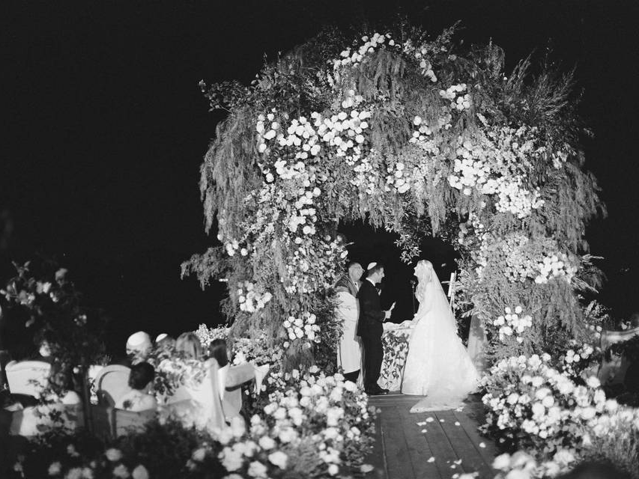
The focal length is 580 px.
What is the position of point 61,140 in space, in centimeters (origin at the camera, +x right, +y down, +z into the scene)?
(-476, -183, 1072)

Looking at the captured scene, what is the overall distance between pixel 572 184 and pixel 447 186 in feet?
4.83

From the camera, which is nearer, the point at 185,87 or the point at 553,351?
the point at 553,351

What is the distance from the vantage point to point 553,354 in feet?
21.2

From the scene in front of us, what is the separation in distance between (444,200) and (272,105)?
87.5 inches

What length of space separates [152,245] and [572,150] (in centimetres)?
1009

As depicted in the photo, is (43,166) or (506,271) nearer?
(506,271)

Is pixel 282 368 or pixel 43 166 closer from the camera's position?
pixel 282 368

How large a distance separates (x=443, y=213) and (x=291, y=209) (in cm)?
169

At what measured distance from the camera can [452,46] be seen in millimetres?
6441

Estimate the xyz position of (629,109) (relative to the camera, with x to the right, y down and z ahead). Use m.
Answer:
(6.65, -2.79, 12.29)

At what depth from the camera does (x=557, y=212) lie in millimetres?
6456

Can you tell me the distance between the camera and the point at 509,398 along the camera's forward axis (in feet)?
15.9

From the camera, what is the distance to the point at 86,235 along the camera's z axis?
12806 millimetres

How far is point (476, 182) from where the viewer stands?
6.41m

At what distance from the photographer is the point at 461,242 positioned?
7207 mm

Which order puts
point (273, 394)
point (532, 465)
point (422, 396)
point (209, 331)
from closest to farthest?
1. point (532, 465)
2. point (273, 394)
3. point (422, 396)
4. point (209, 331)

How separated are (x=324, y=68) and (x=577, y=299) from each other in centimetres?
396

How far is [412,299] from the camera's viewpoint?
14.8m

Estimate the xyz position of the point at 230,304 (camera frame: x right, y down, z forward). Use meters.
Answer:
(-1.04, 0.75, 6.72)

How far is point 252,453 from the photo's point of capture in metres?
3.42

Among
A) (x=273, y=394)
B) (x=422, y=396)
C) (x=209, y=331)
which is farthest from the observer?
(x=209, y=331)

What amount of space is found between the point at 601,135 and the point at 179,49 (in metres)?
9.41
